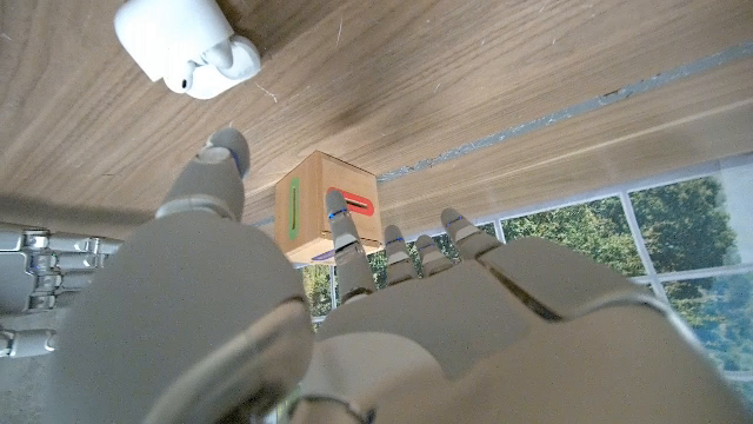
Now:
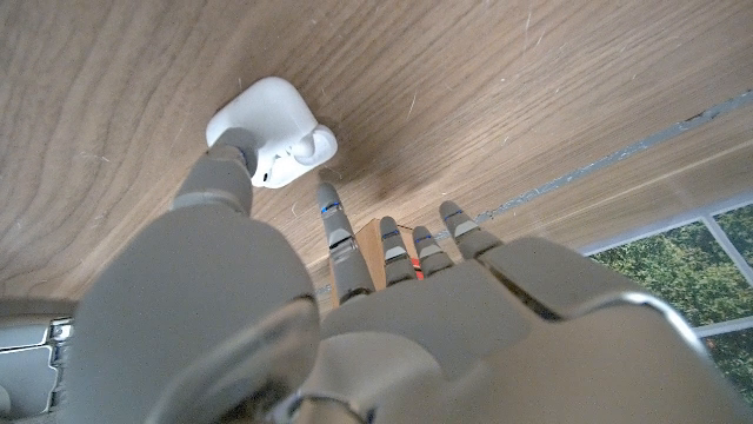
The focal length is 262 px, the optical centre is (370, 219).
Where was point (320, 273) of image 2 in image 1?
[265, 203]
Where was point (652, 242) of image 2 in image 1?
[576, 209]
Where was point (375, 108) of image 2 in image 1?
[301, 30]
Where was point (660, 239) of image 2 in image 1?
[583, 208]
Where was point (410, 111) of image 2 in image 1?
[337, 38]
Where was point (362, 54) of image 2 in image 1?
out of view
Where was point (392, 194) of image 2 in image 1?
[331, 127]
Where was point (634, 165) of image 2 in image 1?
[561, 133]
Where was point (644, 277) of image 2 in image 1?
[562, 239]
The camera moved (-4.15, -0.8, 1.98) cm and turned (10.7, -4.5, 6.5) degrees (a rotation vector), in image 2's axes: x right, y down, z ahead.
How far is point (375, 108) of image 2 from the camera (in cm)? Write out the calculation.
Same point in image 1: (301, 30)
Lens distortion: small, but non-square pixels can throw off triangulation
Depth by eye: about 15.8 cm
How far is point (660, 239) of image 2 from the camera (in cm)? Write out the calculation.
Same point in image 1: (583, 208)
Lens distortion: small
Corrected for the turn = (583, 208) rotated by (-10.7, 4.5, -6.5) degrees = (620, 231)
Disparity in x = 620 - 660 = -40 px
Pixels from centre = 620 - 370 = 250 px
Depth = (focal length * move right - pixels from centre * move ahead) / disparity = (262 * (-4.15) - 250 * 1.98) / (-40) = (-1087.3 - 495) / (-40) = -1582.3 / (-40) = 39.6 cm
